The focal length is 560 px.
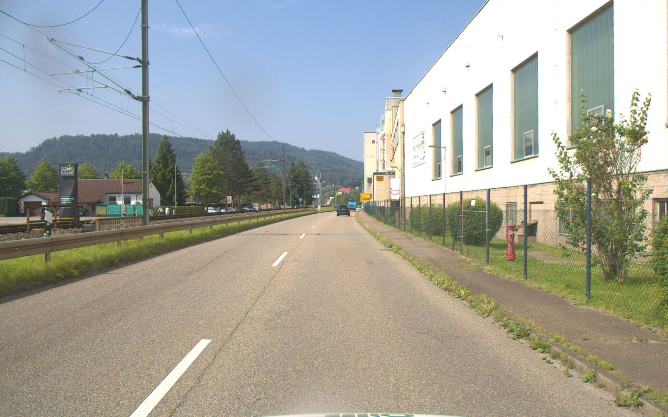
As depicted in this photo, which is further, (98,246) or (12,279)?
(98,246)

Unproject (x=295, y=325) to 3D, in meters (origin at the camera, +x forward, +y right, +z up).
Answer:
(7.20, -0.56, -1.47)

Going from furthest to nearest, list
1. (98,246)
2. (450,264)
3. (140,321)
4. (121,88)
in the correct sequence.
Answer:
(121,88)
(98,246)
(450,264)
(140,321)

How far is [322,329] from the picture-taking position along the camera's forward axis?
7.04 metres

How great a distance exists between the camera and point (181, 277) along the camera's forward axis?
38.3 ft

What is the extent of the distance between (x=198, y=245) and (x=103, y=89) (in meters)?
11.0

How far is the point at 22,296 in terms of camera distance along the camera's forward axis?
9164mm

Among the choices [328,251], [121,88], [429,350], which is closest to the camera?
[429,350]

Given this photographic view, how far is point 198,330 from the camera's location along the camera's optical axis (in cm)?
685

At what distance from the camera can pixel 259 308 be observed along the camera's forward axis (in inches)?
328

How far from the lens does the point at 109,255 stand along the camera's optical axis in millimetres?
13982

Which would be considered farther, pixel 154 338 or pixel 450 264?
pixel 450 264

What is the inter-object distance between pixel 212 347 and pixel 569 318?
179 inches

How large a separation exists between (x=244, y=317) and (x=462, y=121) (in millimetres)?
27573

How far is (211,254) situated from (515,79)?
15.9 meters

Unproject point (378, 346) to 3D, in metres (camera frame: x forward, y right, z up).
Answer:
(6.26, 0.43, -1.50)

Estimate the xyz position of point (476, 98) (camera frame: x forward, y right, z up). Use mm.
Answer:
(30874, 7554, 5571)

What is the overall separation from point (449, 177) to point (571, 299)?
92.6 ft

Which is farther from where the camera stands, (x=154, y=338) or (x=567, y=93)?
(x=567, y=93)

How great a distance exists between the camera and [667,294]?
6743 millimetres

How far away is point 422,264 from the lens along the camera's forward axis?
14.4 meters

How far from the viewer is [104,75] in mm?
25651

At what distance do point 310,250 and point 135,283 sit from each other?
29.1ft
